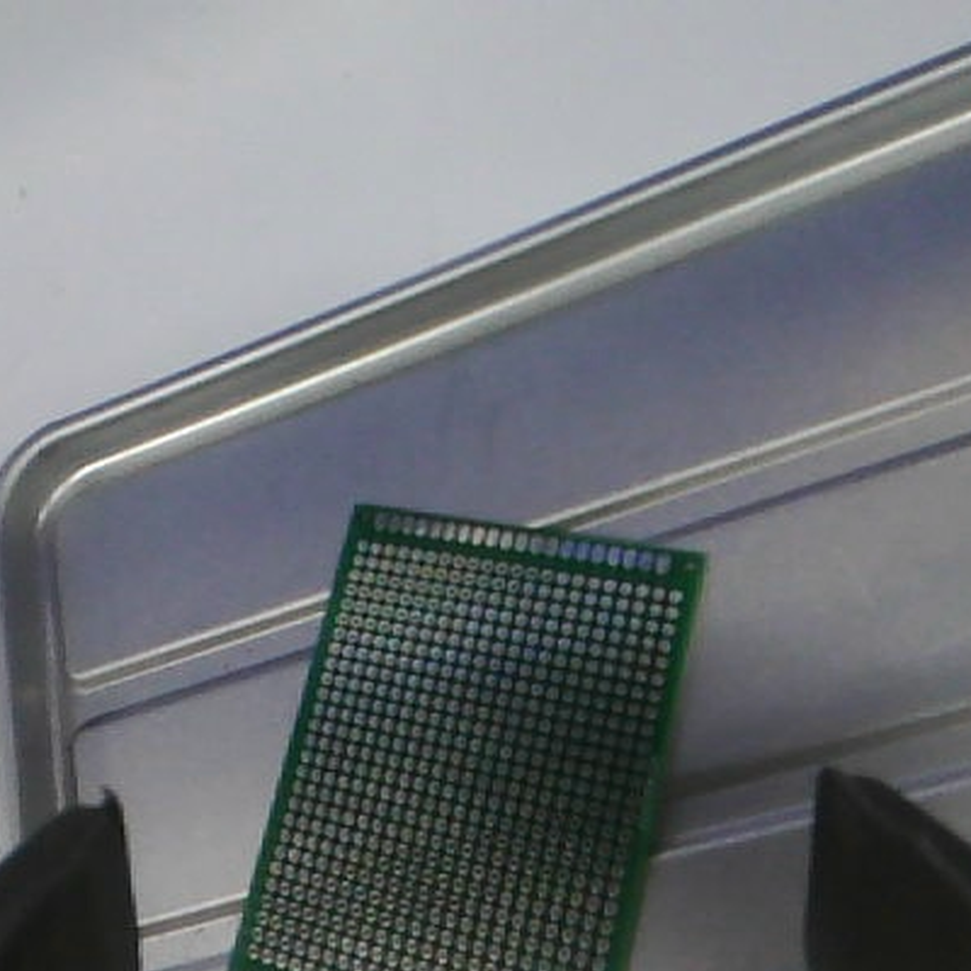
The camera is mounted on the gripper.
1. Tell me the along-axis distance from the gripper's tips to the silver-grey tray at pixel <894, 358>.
Approx. 83 millimeters.
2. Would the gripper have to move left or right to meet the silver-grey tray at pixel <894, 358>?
Right, judging by the image.
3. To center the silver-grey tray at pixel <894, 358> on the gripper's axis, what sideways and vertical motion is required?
You'd move 64 millimeters to the right and 35 millimeters up.
